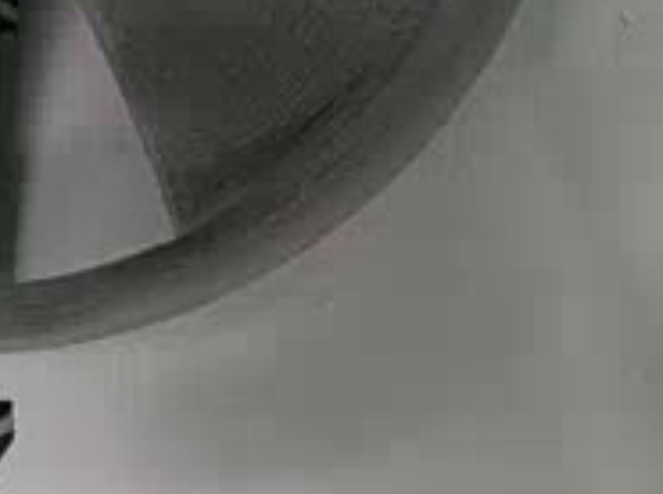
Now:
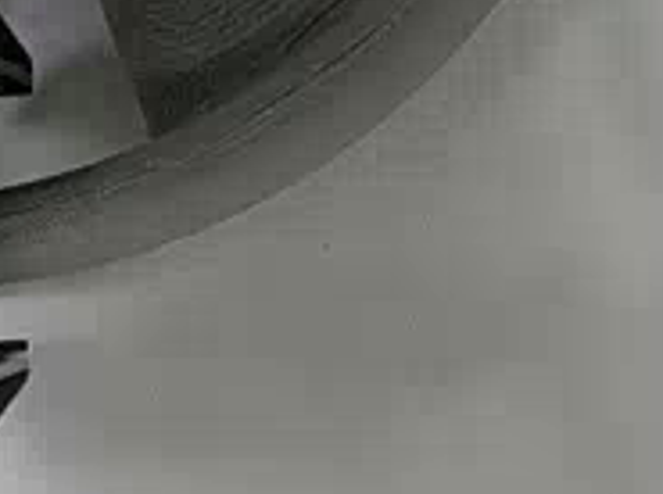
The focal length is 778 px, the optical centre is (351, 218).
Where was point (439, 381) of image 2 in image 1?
[415, 415]
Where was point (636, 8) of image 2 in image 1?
[577, 101]
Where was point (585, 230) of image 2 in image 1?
[536, 289]
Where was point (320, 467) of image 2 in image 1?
[317, 488]
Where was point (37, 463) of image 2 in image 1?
[81, 487]
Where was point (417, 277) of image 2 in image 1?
[396, 329]
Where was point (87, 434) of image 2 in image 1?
[123, 463]
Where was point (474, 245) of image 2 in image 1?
[443, 301]
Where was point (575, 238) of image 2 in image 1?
[527, 295]
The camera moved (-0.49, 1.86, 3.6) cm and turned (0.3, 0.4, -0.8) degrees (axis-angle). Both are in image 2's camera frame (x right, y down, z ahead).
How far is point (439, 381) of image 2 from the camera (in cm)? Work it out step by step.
In image 1: (415, 415)
Lens distortion: small
Without the rotation = (415, 415) rotated by (-0.3, -0.4, 0.8) degrees = (407, 420)
Parallax in y = 420 - 381 = 39 px
Pixels from centre = 420 - 218 = 202 px
Depth = (focal length * move down - pixels from centre * move ahead) / parallax = (778 * 1.86 - 202 * 3.6) / 39 = (1447.08 - 727.2) / 39 = 719.88 / 39 = 18.5 cm
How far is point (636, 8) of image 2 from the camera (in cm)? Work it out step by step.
In image 1: (577, 101)
Lens distortion: small
Without the rotation = (577, 101) rotated by (-0.3, -0.4, 0.8) degrees = (573, 109)
Parallax in y = 109 - 8 = 101 px
Pixels from centre = 109 - 218 = -109 px
Depth = (focal length * move down - pixels from centre * move ahead) / parallax = (778 * 1.86 - (-109) * 3.6) / 101 = (1447.08 - (-392.4)) / 101 = 1839.48 / 101 = 18.2 cm
